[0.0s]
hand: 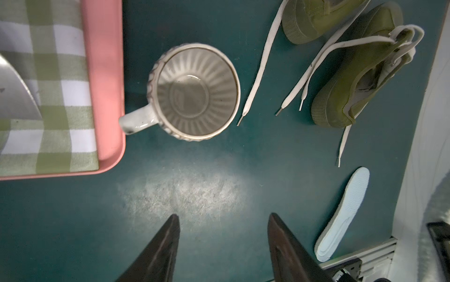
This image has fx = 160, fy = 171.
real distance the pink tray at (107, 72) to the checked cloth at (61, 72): 3.8 centimeters
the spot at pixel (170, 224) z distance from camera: 8.4 centimeters
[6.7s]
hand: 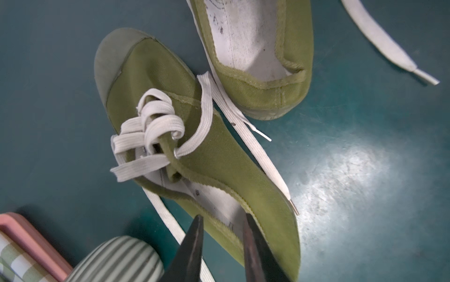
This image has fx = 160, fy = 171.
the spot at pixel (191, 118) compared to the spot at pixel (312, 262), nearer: the spot at pixel (191, 118)
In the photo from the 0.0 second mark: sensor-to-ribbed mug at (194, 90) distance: 21.4 centimeters
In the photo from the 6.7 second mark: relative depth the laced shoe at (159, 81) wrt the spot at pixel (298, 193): -2.8 centimeters
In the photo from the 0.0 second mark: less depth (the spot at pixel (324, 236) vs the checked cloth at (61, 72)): the checked cloth at (61, 72)
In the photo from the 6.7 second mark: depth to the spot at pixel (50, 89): 21.2 centimeters
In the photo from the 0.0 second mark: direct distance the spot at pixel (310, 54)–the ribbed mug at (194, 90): 22.7 centimeters
